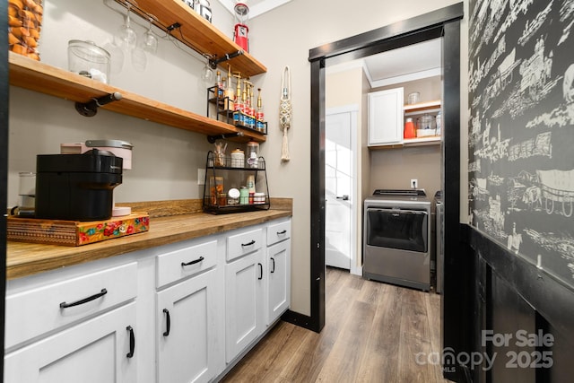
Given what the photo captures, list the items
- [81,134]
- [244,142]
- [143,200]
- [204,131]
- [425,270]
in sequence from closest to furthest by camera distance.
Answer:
[81,134] < [143,200] < [204,131] < [244,142] < [425,270]

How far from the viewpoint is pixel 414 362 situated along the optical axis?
4.82 ft

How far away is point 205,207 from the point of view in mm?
1748

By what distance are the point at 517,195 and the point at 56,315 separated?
142 cm

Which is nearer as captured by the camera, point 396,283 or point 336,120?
point 396,283

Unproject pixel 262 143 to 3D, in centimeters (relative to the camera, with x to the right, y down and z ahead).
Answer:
(-22, -43, 202)

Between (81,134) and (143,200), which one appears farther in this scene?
(143,200)

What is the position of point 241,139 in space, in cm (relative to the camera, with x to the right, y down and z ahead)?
(-39, -45, 199)

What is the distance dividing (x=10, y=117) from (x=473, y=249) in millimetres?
2187

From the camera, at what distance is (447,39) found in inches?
52.3

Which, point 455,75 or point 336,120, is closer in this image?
point 455,75

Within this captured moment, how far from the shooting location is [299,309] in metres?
1.84

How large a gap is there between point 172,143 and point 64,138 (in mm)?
569

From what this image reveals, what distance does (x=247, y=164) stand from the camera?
1926mm

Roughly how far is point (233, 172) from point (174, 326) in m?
1.27

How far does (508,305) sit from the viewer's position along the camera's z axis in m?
0.80

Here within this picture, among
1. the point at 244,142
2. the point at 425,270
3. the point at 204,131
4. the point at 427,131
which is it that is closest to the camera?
the point at 204,131

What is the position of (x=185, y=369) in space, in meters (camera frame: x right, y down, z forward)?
(-0.46, 0.80, 1.03)

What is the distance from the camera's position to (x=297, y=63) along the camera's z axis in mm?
1853

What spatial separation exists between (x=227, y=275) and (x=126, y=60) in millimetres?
1368

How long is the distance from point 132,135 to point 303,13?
159 centimetres

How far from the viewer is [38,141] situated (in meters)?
1.01

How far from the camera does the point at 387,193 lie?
336cm
